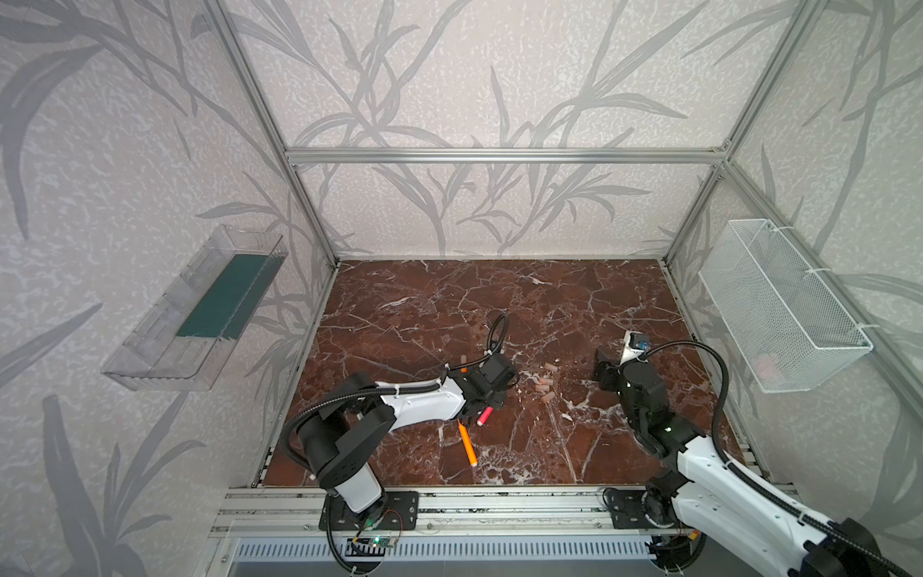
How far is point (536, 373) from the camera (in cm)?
96.3
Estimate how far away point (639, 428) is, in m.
0.632
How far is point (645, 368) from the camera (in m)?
0.647
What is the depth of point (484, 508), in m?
0.764
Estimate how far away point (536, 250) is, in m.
1.259
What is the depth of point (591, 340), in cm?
103.1
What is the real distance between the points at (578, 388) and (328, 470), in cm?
67.3
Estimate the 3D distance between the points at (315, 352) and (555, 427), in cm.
68.7
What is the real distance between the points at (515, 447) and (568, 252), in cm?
70.5
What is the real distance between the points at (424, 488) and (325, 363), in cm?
43.8
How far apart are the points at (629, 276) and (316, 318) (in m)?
1.043
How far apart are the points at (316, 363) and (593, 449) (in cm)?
76.4
